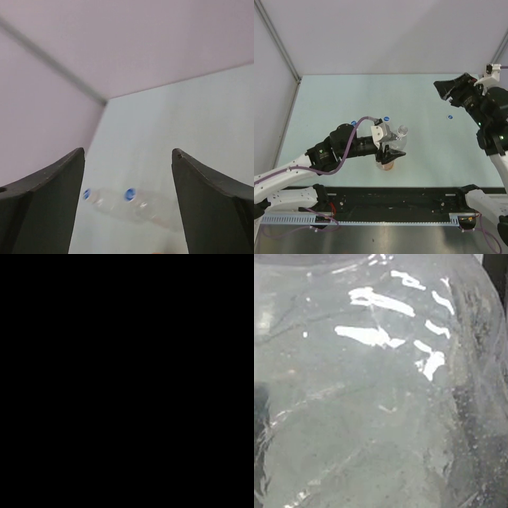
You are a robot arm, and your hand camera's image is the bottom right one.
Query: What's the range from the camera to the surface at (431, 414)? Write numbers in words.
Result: seven centimetres
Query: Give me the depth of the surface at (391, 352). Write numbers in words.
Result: seven centimetres
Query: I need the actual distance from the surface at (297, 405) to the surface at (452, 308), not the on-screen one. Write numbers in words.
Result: three centimetres
